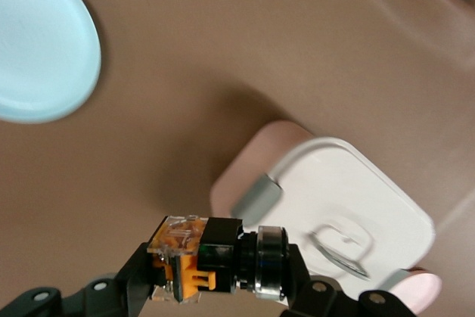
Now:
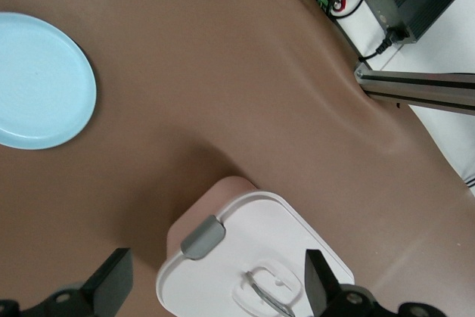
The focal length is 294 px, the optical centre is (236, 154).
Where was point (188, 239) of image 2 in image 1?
[238, 204]
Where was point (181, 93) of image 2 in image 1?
[203, 24]
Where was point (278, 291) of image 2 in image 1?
[346, 248]
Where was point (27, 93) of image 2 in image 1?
[18, 51]
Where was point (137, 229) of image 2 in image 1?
[177, 192]
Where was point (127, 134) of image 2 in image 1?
[146, 86]
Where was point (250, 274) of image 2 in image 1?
[314, 234]
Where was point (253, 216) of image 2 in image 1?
[314, 170]
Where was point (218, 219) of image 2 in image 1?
[272, 178]
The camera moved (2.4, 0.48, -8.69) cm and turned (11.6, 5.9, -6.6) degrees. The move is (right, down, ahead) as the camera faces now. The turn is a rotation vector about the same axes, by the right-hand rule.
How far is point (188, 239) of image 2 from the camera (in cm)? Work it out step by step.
Match in image 1: (238, 204)
Lens distortion: small
Without the rotation = (238, 204) rotated by (-11.6, -5.9, 6.6) degrees = (197, 267)
Parallax in y = 267 - 239 = 28 px
Pixels from centre = 267 - 154 = 113 px
Depth = (focal length × move down - pixels from centre × move ahead) / parallax = (294 × 0.48 - 113 × (-8.69)) / 28 = (141.12 - (-981.97)) / 28 = 1123.09 / 28 = 40.1 cm
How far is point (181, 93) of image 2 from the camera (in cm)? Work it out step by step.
Match in image 1: (203, 24)
Lens distortion: small
Without the rotation = (203, 24) rotated by (-11.6, -5.9, 6.6) degrees = (186, 84)
Parallax in y = 84 - 93 = -9 px, too small to triangulate
Depth ≈ 49.0 cm
